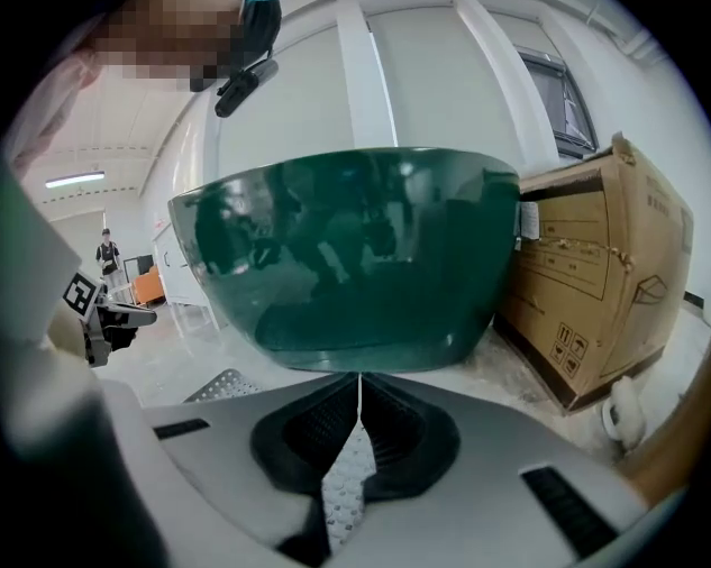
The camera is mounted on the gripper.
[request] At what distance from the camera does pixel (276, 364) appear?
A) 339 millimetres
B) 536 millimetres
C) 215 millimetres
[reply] B
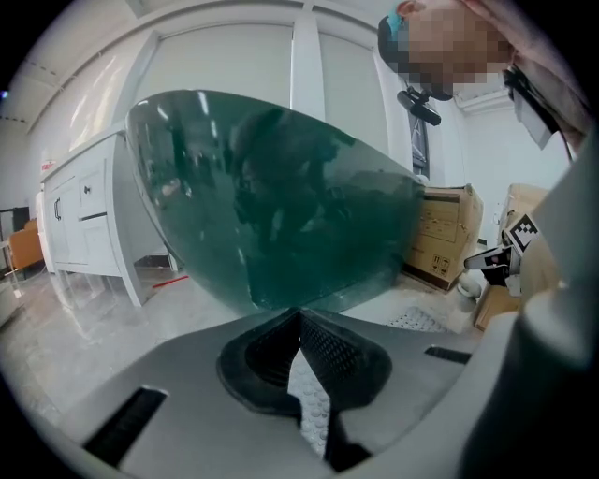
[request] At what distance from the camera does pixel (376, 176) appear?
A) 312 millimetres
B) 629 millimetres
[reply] A
